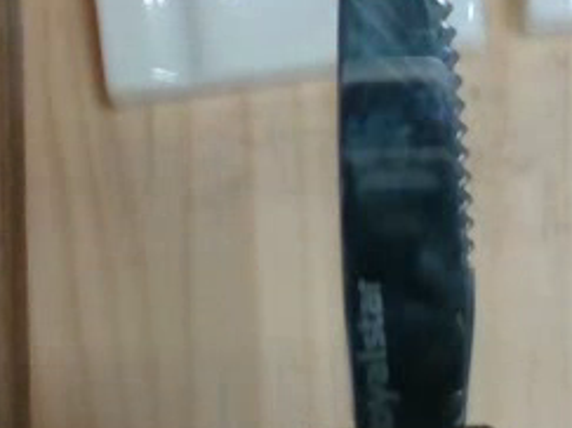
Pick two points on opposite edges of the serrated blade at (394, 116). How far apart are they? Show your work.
Real size ≈ 1.4 cm
Edges: (340, 119), (460, 113)
Size in pixels = √((460 − 340)² + (119 − 113)²) = 120 px
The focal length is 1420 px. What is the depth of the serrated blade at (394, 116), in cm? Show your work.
Distance from the camera = focal length × real size / size in pixels = 1420 × 1.4 / 120 = 16.6 cm
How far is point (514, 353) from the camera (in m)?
0.374
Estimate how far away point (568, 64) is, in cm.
37.6
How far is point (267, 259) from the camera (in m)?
0.388
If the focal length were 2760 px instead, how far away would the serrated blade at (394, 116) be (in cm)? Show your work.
Distance from the camera = focal length × real size / size in pixels = 2760 × 1.4 / 120 = 32.2 cm
